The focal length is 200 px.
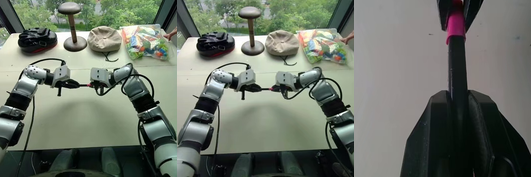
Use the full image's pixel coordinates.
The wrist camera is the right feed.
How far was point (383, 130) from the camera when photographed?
0.159 m

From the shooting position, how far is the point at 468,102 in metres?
0.085

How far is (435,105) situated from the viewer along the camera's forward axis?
77mm

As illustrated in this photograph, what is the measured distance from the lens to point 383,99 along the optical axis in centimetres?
17.0

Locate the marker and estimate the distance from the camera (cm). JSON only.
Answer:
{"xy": [457, 72], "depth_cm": 9.3}

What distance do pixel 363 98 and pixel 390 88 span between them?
2.6 cm

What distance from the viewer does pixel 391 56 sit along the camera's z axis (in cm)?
18.6

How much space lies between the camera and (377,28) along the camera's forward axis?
203 millimetres

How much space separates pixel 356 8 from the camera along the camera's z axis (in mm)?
220

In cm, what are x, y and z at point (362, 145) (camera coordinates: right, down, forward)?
(-6.3, 4.5, 15.7)

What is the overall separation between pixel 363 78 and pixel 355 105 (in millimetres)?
27

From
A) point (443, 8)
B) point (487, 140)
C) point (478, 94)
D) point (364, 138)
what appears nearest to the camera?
point (487, 140)

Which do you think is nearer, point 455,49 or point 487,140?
point 487,140

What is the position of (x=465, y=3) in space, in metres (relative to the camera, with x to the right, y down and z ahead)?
(0.013, -0.048, 0.110)

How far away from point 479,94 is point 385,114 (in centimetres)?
10.2

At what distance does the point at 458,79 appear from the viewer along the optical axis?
0.091 metres

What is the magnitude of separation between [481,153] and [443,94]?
0.031 meters

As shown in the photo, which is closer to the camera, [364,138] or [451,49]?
[451,49]
